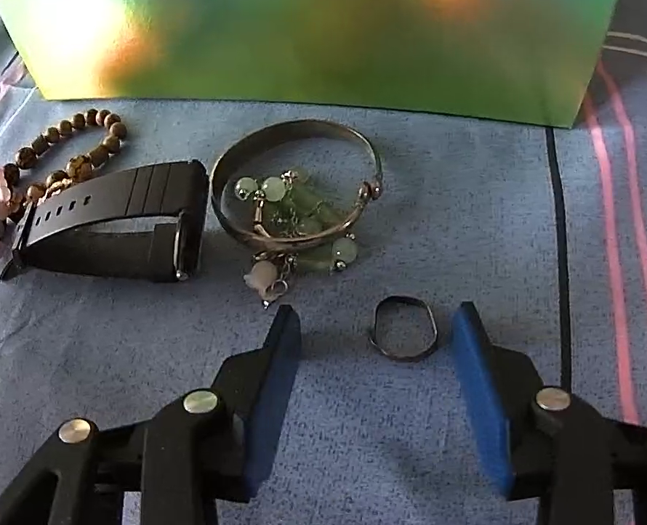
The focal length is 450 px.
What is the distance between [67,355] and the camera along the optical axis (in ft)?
0.448

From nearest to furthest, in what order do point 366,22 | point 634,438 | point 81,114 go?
point 634,438, point 366,22, point 81,114

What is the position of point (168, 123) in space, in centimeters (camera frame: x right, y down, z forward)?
(-7.2, -6.0, 18.7)

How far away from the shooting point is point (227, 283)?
0.145 m

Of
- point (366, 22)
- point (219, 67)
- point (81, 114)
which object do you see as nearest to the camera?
point (366, 22)

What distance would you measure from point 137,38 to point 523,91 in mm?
160

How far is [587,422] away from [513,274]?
0.244ft

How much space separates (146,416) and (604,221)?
0.166 metres

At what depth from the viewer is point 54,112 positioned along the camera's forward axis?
0.206 meters

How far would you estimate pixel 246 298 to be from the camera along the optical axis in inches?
5.57

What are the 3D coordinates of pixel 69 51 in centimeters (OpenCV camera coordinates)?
(-12.6, -9.5, 17.3)

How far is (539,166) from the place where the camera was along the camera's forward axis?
15.3 centimetres

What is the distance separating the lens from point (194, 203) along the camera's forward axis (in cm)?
11.9

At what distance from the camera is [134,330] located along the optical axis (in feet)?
0.459

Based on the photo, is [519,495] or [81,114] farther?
[81,114]

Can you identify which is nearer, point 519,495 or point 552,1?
point 519,495

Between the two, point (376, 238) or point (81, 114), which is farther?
point (81, 114)

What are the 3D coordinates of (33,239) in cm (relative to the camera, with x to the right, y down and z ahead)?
(-9.9, -0.4, 13.0)

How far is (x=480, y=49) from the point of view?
0.449 ft

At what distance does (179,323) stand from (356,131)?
93mm

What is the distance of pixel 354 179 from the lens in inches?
6.30

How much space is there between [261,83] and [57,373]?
13.8 centimetres

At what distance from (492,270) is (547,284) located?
0.019m
